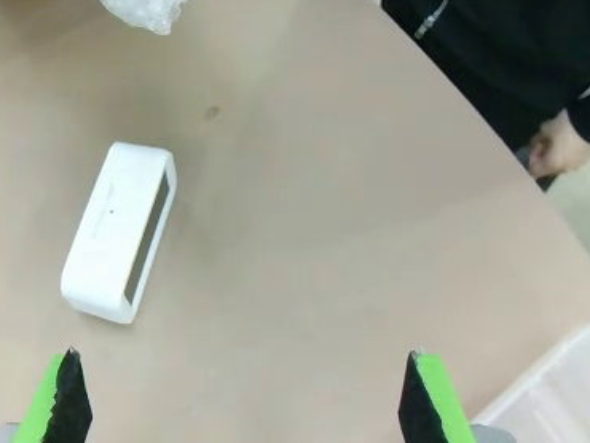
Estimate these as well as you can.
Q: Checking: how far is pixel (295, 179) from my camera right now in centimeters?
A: ~52.6 cm
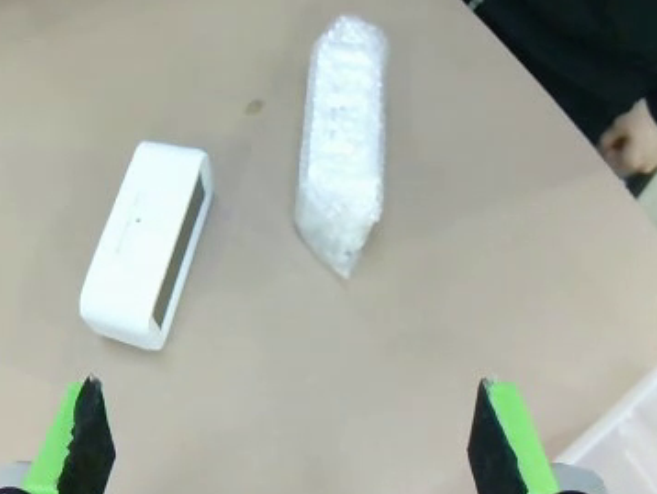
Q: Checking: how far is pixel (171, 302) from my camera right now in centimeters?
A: ~45.0 cm
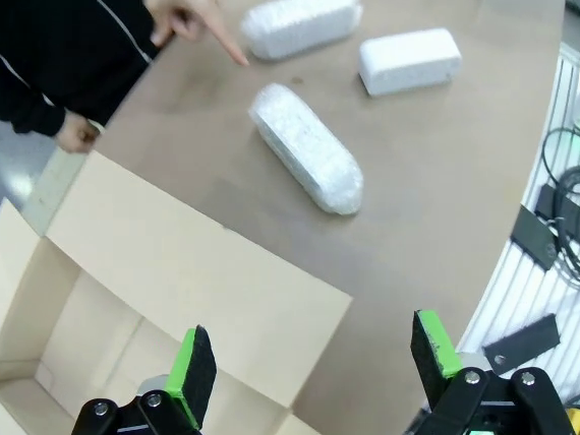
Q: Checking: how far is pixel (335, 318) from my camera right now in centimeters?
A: ~32.5 cm
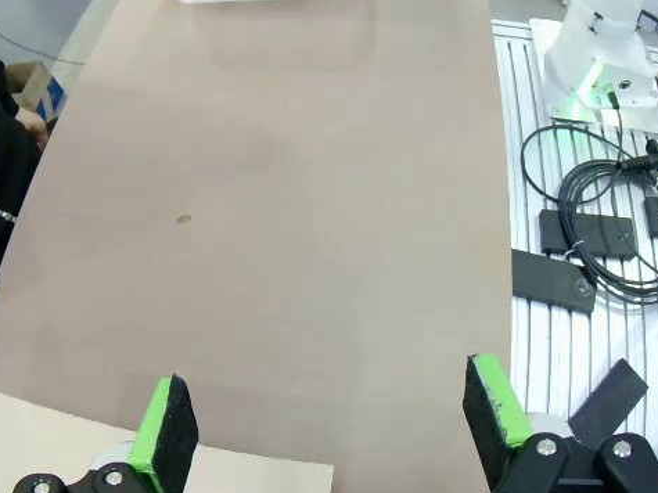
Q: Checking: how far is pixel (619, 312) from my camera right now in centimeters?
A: ~60.7 cm
